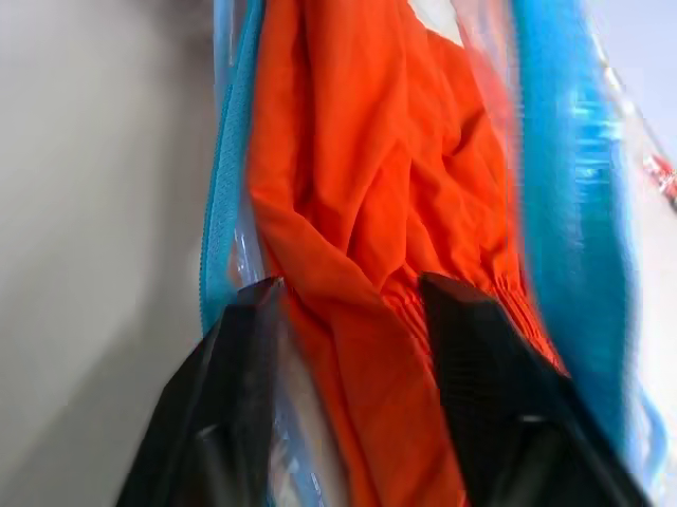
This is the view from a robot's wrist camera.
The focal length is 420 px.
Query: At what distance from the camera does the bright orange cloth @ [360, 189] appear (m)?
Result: about 0.12m
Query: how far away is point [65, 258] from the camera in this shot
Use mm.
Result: about 117mm
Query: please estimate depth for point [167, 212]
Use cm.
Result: about 14cm
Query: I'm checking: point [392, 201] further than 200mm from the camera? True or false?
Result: false
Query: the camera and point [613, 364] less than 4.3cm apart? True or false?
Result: false
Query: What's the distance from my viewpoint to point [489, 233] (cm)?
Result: about 18cm
